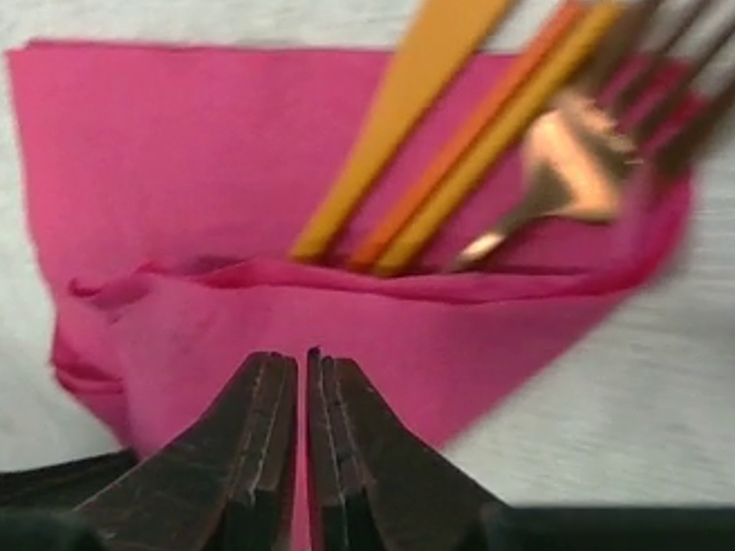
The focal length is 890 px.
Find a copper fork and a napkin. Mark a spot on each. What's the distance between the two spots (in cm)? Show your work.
Copper fork: at (588, 144), depth ~ 16.0 cm
Napkin: at (180, 162), depth ~ 23.7 cm
Gap across the image ~ 8.5 cm
Depth gap = 23.7 - 16.0 = 7.7 cm
Distance = sqrt(gap across the image**2 + depth gap**2) = sqrt(8.5**2 + 7.7**2) = 11.5 cm
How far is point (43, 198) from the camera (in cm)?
28.4
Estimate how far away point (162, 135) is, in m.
0.239
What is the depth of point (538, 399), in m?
0.186
